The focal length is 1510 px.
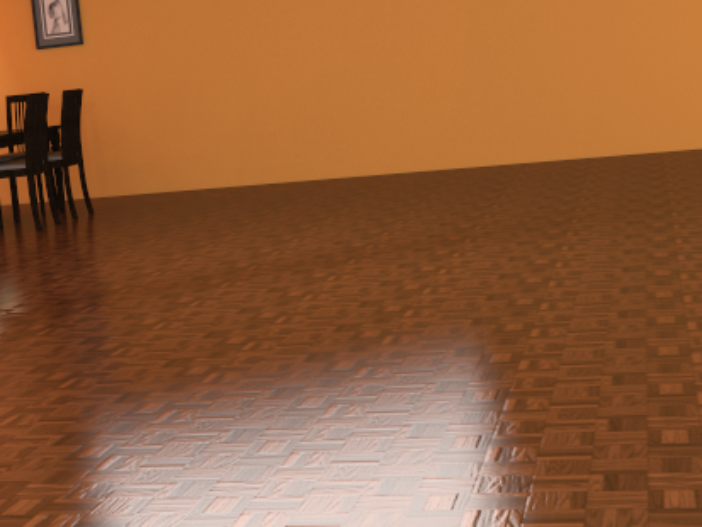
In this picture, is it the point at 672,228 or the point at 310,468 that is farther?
the point at 672,228

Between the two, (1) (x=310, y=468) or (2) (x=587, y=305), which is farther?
(2) (x=587, y=305)

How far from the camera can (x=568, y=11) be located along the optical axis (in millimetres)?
9940

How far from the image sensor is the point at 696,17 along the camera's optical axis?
9806 mm

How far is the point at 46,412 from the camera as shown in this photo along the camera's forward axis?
3.88 metres

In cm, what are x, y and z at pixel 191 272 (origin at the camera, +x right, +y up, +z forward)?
(-67, -4, 628)

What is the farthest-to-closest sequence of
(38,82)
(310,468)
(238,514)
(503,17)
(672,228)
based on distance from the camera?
1. (38,82)
2. (503,17)
3. (672,228)
4. (310,468)
5. (238,514)

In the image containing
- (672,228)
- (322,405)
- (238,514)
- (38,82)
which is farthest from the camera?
(38,82)

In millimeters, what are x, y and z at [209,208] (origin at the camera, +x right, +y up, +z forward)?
(-850, 332, 9087)

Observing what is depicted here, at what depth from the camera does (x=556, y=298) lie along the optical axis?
492 centimetres

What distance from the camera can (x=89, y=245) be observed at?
7.66m

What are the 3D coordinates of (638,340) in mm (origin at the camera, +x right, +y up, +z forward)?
(755, -201, 4161)

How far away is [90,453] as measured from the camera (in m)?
3.42

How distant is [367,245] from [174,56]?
168 inches

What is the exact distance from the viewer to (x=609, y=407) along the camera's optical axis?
3.48 meters

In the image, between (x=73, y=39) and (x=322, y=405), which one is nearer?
(x=322, y=405)

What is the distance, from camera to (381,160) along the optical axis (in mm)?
10310

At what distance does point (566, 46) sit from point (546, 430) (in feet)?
22.9

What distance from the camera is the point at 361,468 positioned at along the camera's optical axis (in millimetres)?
3129

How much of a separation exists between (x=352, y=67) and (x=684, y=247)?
481cm

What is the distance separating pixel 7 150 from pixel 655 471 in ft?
27.9

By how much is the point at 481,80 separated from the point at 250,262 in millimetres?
4078

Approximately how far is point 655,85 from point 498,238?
12.6ft
